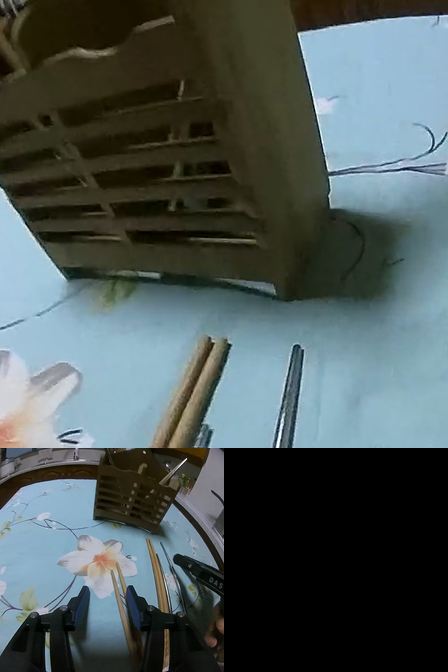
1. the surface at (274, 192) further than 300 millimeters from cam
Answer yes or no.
No.
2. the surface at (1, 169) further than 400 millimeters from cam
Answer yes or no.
No.
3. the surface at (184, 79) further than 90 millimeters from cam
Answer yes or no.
Yes.
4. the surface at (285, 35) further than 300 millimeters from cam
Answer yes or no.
No.
